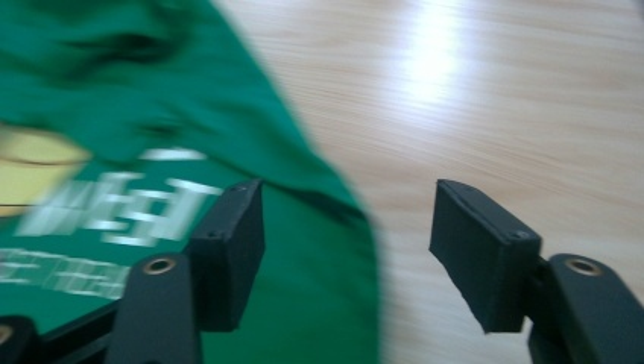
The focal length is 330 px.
How far into the scene is pixel (201, 69), counting from the camera? -> 207 millimeters
Distance, pixel (637, 178) to pixel (110, 59)? -> 303 millimeters
Say which is more distant from the camera: pixel (34, 314) or pixel (398, 152). -> pixel (398, 152)
How far is pixel (637, 178) from where the picture was taken? -> 160 millimeters
